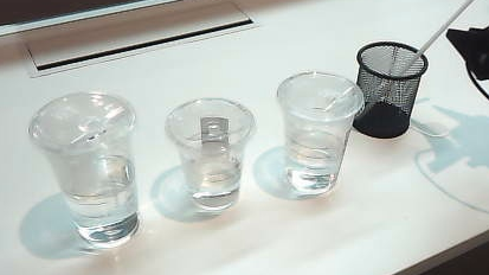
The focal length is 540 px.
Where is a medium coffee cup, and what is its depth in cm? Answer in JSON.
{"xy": [316, 132], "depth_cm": 58.6}
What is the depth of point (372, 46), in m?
0.728
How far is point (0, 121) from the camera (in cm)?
74.1
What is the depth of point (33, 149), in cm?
70.0
